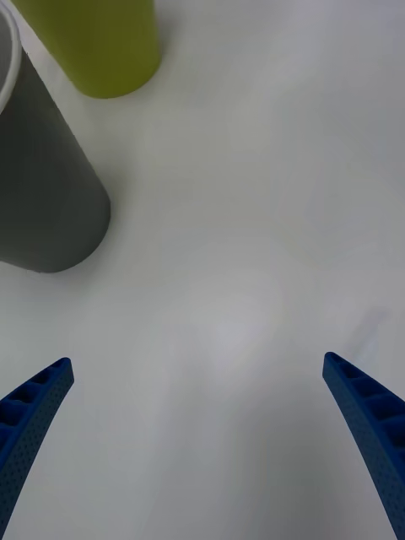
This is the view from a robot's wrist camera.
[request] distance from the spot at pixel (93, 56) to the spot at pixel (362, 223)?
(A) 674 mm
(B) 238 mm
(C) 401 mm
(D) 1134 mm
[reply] C
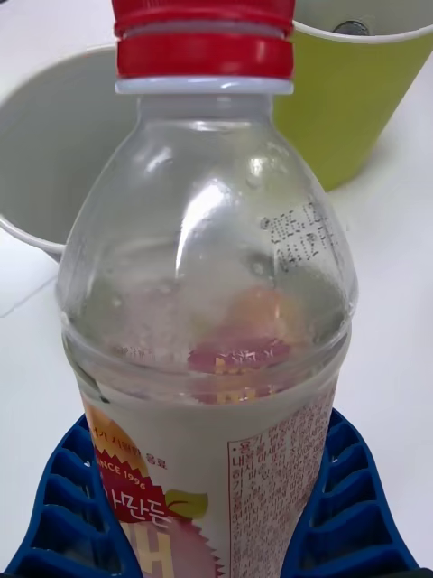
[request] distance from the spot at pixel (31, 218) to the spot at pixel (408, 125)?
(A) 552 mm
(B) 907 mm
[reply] A
